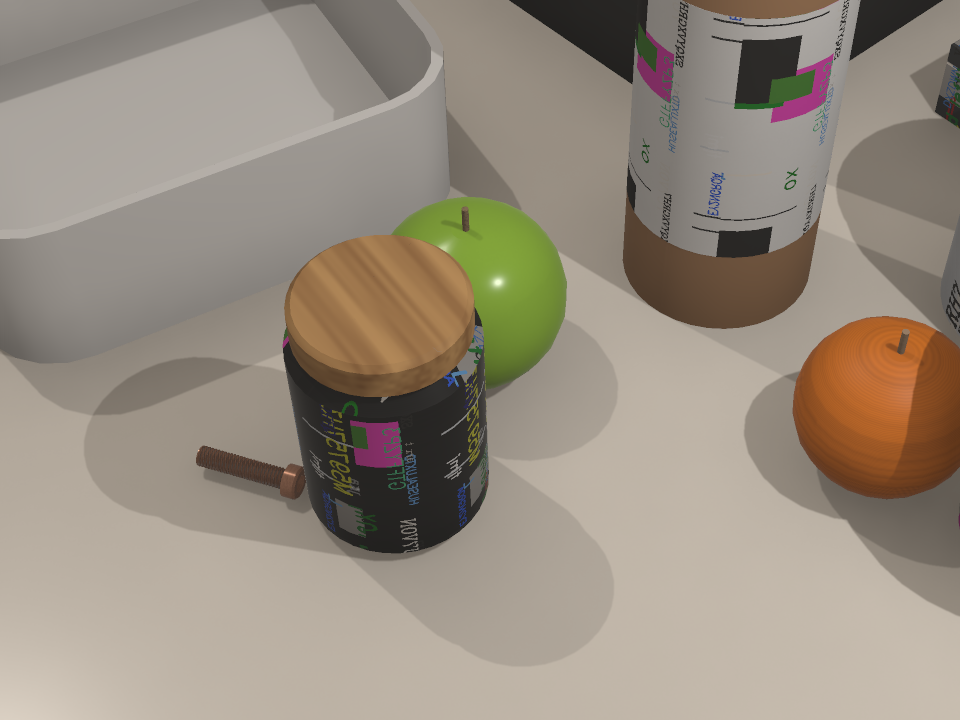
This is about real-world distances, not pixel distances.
**What's the straight distance from pixel (279, 413) over to pixel (954, 323)? Roughly is fine.**
~26cm

**The jar at (388, 392) and the bolt at (254, 471): which one is nearer to the camera?**
the jar

**Find the distance between the jar at (388, 392) and the bolt at (254, 471). Roughly is fine.**
~10cm

**What's the range from the camera to pixel (279, 413)? Roughly is fine.**
~61cm

**Checking: how far is pixel (954, 323) from my camera right now? Roughly is fine.**
~62cm

**Tell me the distance from the camera to pixel (714, 82). Roughly is fine.**
~54cm

**distance from camera to pixel (229, 312)? Roughly is fine.**
~65cm

